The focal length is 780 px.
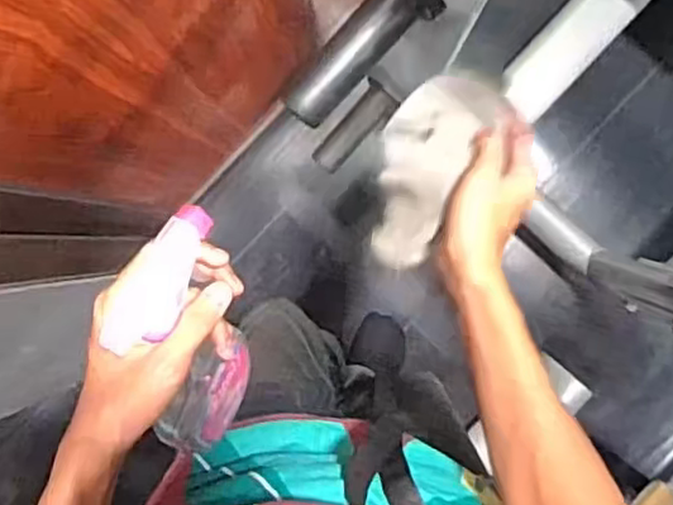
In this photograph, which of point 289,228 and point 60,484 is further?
point 289,228

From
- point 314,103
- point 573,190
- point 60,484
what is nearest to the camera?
point 60,484

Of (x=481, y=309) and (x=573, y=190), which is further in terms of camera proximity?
(x=573, y=190)

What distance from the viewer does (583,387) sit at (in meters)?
1.35

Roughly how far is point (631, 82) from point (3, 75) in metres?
1.13

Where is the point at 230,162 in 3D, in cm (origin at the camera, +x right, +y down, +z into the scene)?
(-19.4, -16.4, 142.9)

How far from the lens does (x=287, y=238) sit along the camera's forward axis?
1.44m

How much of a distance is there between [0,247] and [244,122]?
2.363 feet

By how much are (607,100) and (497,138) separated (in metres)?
0.89

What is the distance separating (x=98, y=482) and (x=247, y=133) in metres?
1.03

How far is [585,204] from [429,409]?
2.352 feet

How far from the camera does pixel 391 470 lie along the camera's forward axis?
57.0cm

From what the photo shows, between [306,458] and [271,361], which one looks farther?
[271,361]

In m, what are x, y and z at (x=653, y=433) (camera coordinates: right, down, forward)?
(0.567, 0.324, 1.412)

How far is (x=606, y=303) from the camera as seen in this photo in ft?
4.49

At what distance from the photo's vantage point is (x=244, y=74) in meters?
1.26

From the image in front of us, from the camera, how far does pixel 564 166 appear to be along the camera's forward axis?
1.41 m

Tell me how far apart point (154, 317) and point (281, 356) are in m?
0.49

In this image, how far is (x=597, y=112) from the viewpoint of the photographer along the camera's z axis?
4.589 feet

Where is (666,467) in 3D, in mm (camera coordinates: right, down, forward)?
(597, 390, 1430)

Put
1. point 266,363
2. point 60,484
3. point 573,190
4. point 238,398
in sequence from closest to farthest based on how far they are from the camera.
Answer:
point 60,484
point 238,398
point 266,363
point 573,190

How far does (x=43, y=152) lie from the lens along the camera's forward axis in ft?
2.47

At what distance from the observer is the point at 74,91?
690 mm
